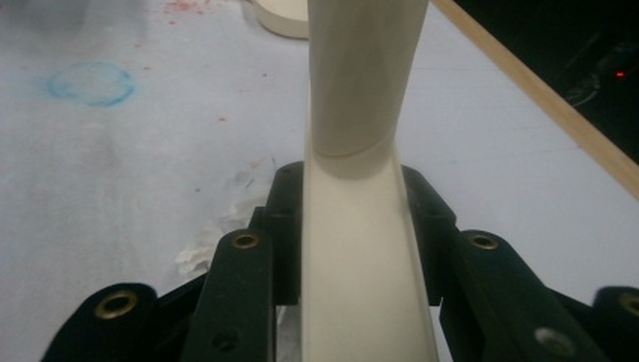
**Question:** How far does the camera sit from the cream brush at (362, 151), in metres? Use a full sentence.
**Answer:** The camera sees the cream brush at (362, 151) at a depth of 0.093 metres.

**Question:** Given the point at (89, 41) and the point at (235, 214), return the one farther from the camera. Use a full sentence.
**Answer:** Given the point at (89, 41) and the point at (235, 214), the farther one from the lens is the point at (89, 41).

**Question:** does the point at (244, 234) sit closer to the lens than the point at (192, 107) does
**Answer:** yes

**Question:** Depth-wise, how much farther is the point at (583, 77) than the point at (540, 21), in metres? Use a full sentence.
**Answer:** Seen from the camera, the point at (583, 77) lies further off than the point at (540, 21) by about 0.257 metres.

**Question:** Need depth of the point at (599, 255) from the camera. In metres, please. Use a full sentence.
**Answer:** From the viewpoint of this photo, the point at (599, 255) is 0.219 metres away.

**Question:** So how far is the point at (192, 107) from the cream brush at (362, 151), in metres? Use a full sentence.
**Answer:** A string stretched from the point at (192, 107) to the cream brush at (362, 151) would measure 0.164 metres.

